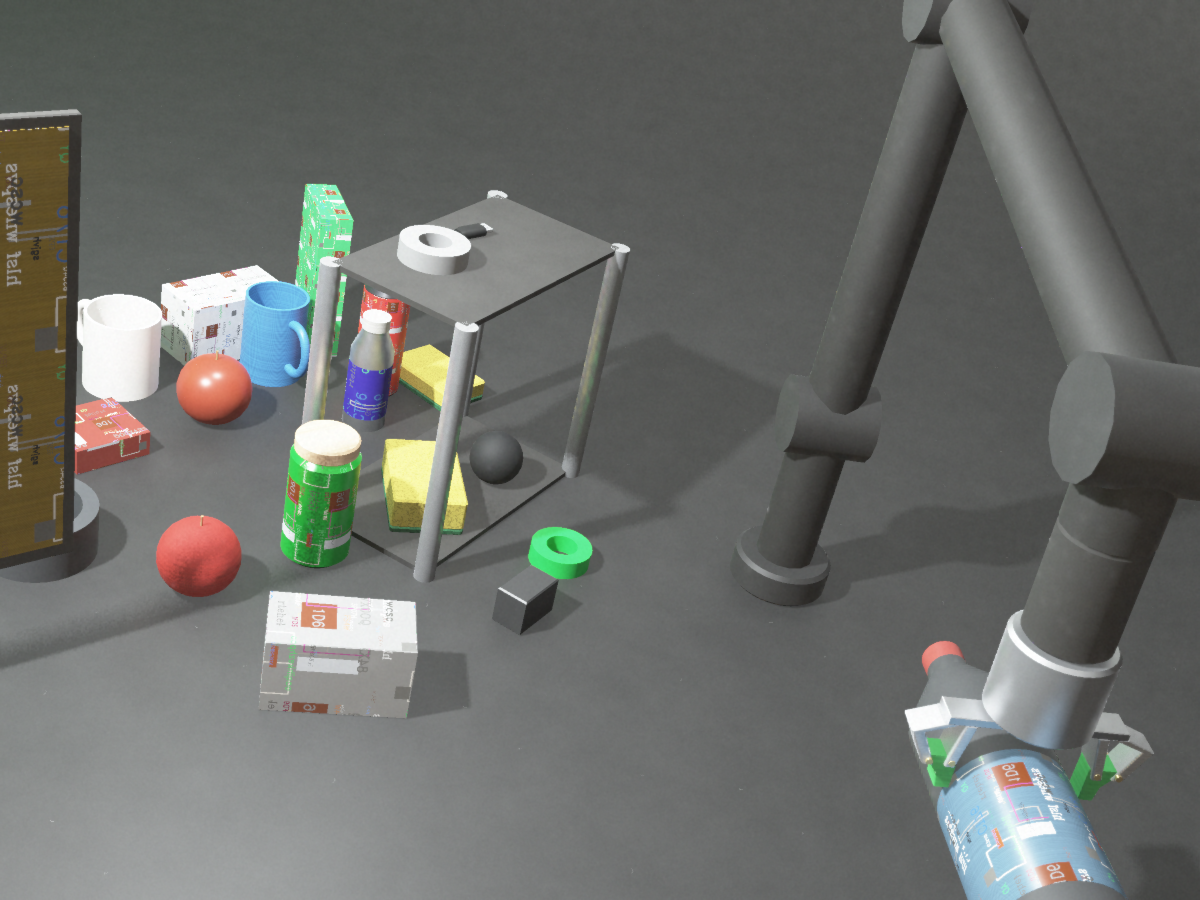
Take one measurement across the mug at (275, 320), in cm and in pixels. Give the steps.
Physical size ≈ 11.9 cm
Edges: (275, 281), (275, 386)
Apparent size = 386 − 281 = 105 px
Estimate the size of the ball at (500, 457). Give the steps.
Physical size ≈ 5.5 cm
Edges: (469, 457), (522, 457)
Apparent size = 522 − 469 = 53 px
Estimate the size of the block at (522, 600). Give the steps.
Physical size ≈ 6.7 cm
Edges: (496, 621), (553, 577)
Apparent size = √((553 − 496)² + (621 − 577)²) = 72 px
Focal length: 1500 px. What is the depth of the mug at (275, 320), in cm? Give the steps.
Distance from the camera = focal length × physical size ÷ apparent size = 1500 × 11.9 ÷ 105 = 170.0 cm
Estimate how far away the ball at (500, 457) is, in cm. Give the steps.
Distance from the camera = focal length × physical size ÷ apparent size = 1500 × 5.5 ÷ 53 = 155.7 cm
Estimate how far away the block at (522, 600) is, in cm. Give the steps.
Distance from the camera = focal length × physical size ÷ apparent size = 1500 × 6.7 ÷ 72 = 139.6 cm
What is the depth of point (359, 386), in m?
1.613
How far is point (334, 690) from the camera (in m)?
1.247
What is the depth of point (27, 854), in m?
1.079
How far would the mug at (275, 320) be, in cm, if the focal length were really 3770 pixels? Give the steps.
Distance from the camera = focal length × physical size ÷ apparent size = 3770 × 11.9 ÷ 105 = 427.3 cm
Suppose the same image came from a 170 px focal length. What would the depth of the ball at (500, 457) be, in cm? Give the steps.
Distance from the camera = focal length × physical size ÷ apparent size = 170 × 5.5 ÷ 53 = 17.6 cm
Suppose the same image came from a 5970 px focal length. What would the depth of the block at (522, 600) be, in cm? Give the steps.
Distance from the camera = focal length × physical size ÷ apparent size = 5970 × 6.7 ÷ 72 = 555.5 cm
